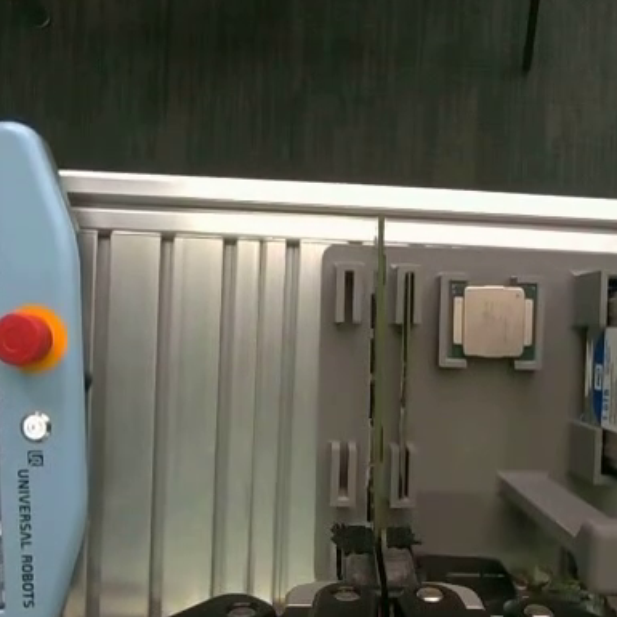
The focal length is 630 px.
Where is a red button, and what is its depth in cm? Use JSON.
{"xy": [23, 337], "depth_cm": 33.3}
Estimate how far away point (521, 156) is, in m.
1.273
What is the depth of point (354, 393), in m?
0.398
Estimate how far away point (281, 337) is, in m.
0.403
